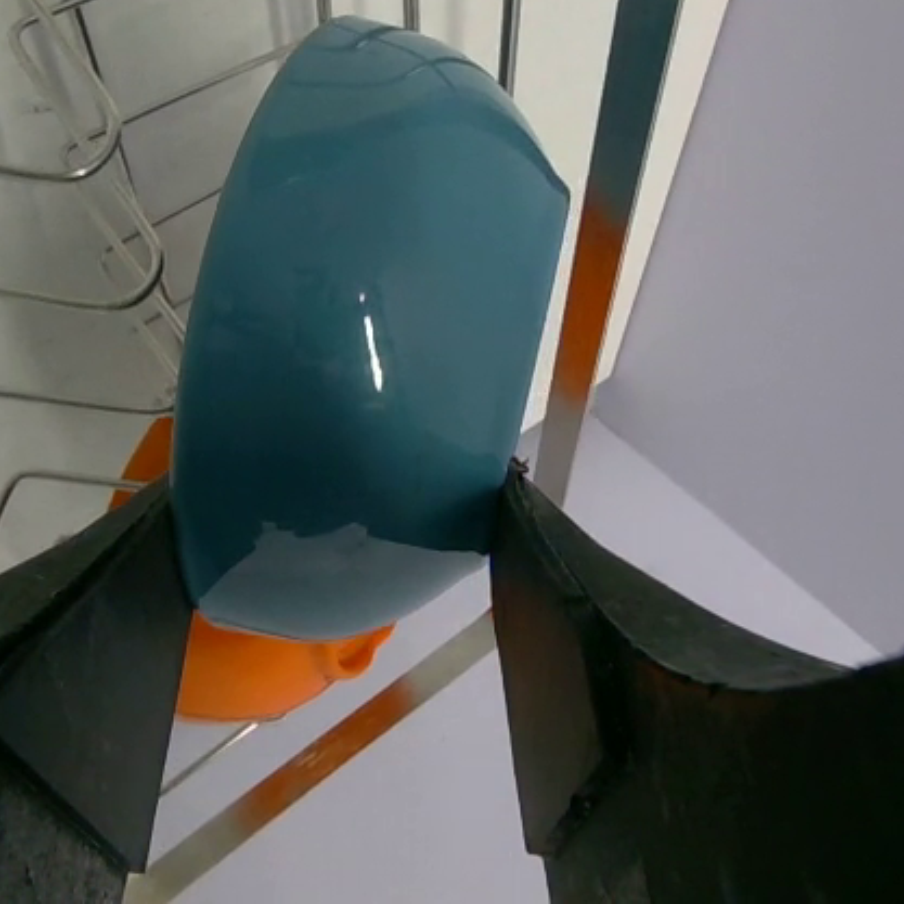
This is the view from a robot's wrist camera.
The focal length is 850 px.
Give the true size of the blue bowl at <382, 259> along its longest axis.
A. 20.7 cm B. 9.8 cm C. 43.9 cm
B

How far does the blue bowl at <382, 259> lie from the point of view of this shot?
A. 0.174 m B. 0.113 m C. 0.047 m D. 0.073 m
B

